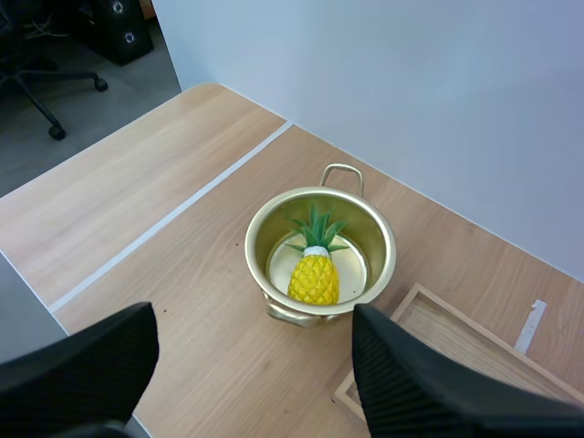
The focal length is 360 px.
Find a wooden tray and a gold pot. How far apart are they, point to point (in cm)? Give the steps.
Wooden tray: at (429, 318), depth ≈ 40.4 cm
Gold pot: at (366, 265), depth ≈ 44.1 cm
Gap across the image ≈ 8.7 cm
Depth gap = 44.1 - 40.4 = 3.7 cm
Straight-line distance = sqrt(gap across the image^2 + depth gap^2) = sqrt(8.7^2 + 3.7^2) = 9.5 cm
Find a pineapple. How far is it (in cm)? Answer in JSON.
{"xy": [313, 285], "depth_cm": 37.7}
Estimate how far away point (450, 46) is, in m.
0.36
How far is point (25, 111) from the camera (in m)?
1.79
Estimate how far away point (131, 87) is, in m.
1.91
